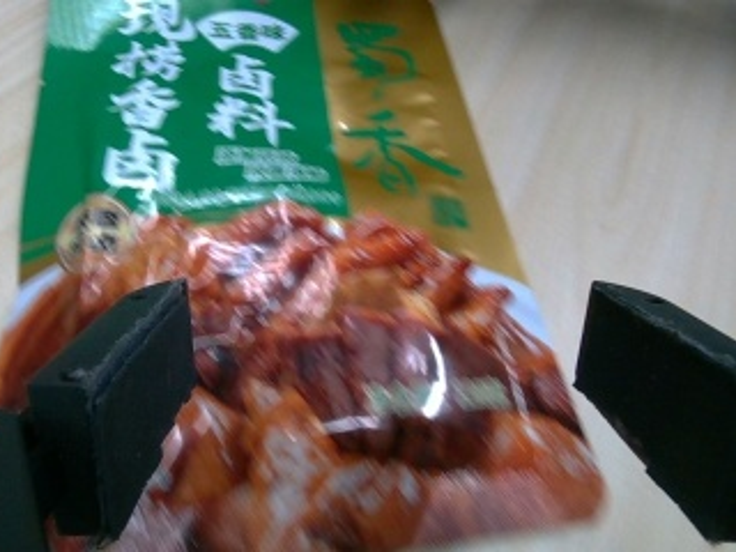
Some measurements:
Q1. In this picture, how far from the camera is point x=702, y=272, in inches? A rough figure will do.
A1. Roughly 8 inches from the viewpoint.

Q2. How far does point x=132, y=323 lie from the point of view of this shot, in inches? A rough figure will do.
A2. Roughly 3 inches from the viewpoint.

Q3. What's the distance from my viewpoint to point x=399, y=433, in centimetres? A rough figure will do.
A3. Around 13 centimetres.

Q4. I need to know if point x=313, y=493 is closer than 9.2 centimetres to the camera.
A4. No

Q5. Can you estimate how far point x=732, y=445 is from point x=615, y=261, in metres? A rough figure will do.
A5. Approximately 0.13 metres.

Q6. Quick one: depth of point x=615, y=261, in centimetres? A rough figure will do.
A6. Looks like 19 centimetres.

